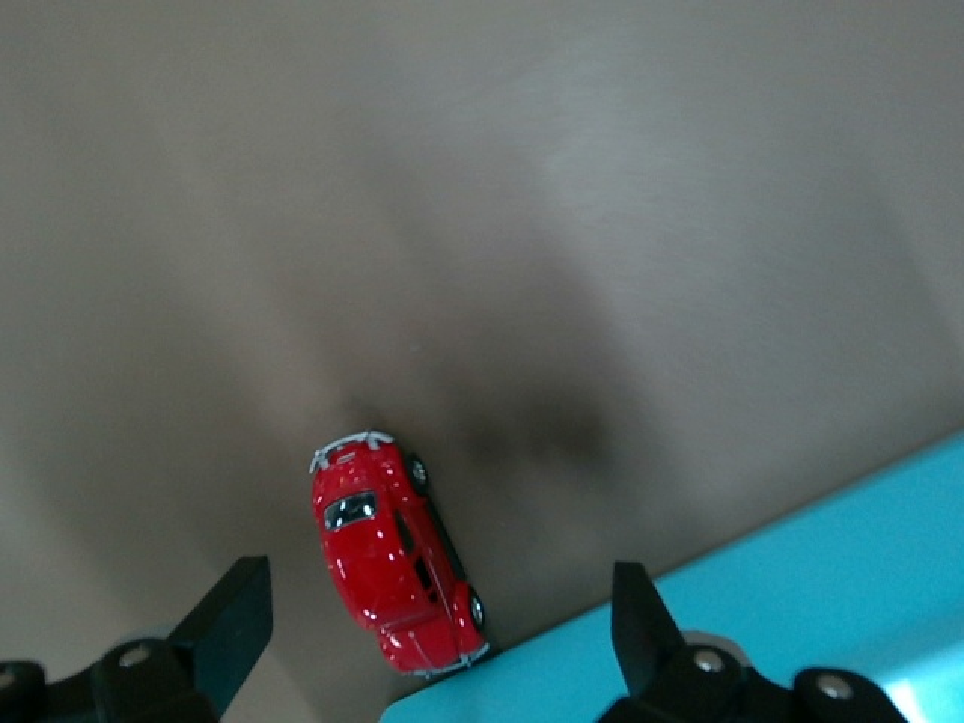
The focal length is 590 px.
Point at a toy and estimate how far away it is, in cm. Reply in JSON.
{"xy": [396, 571], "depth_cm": 22.5}
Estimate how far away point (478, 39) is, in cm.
21.9
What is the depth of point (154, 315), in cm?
25.7
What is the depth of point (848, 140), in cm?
21.1
